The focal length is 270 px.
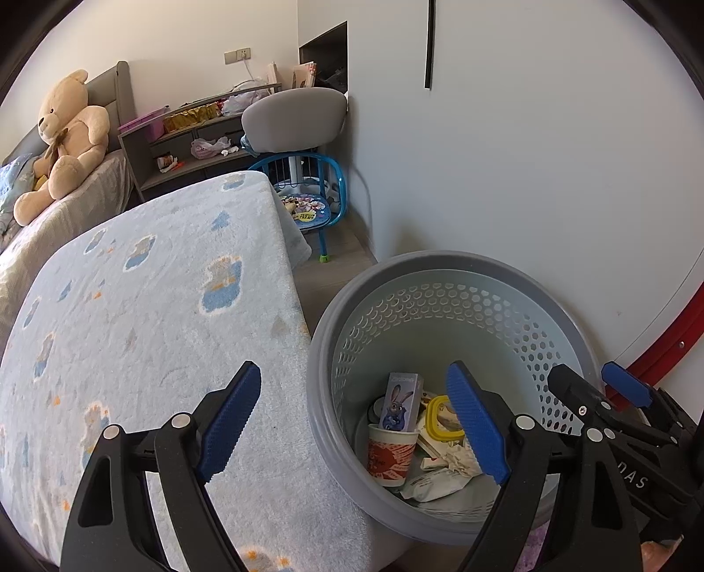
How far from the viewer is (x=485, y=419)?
7.6 cm

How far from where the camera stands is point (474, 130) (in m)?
0.337

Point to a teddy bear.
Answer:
(66, 141)

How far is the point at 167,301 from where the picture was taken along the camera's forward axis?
0.839ft

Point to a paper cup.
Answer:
(392, 454)

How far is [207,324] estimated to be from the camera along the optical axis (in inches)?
9.26

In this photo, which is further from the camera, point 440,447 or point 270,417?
point 440,447

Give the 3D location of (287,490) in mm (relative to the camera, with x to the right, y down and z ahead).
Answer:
(-44, 126, 144)

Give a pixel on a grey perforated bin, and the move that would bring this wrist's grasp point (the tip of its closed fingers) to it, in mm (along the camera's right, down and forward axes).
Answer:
[439,263], offset (88, -72, 134)

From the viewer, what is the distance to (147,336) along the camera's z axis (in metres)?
0.223

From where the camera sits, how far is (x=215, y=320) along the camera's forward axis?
23.9 cm

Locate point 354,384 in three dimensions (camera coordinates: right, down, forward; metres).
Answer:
(0.001, 0.092, 0.287)

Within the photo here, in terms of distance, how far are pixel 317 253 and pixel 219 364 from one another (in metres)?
0.844

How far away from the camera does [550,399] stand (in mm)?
220

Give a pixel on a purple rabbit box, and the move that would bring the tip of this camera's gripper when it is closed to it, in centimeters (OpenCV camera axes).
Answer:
(400,403), offset (6.3, 10.4, 21.3)

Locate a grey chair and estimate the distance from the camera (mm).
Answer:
(294, 118), 711 mm

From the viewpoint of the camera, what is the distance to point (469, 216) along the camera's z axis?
0.427 metres

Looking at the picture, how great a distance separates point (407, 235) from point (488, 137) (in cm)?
37.5

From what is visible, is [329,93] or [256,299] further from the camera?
[329,93]

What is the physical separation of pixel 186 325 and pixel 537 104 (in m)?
0.480

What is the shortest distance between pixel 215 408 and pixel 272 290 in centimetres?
19.8

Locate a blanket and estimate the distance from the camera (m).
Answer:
(132, 309), 0.248 m

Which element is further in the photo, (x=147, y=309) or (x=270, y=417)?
(x=147, y=309)
